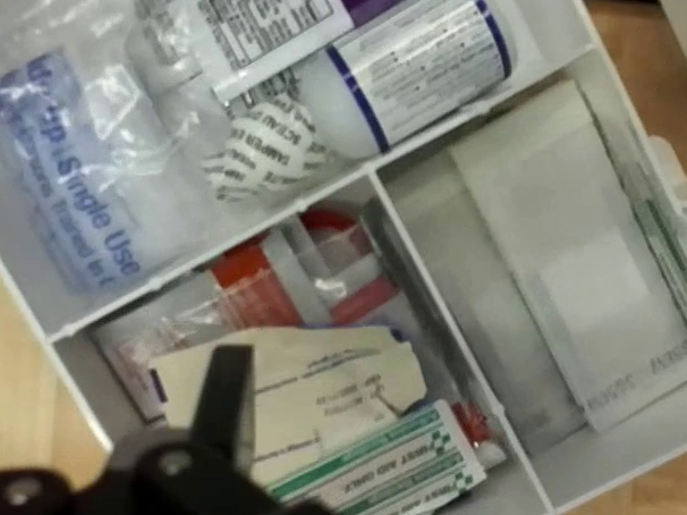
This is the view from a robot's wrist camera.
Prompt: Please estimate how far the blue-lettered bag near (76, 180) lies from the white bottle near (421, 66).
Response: About 10.0 cm

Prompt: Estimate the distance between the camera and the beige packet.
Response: About 22.4 cm

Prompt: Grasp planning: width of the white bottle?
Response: About 3.1 cm

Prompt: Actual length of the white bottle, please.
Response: About 5.3 cm

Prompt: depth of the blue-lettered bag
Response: About 23.3 cm

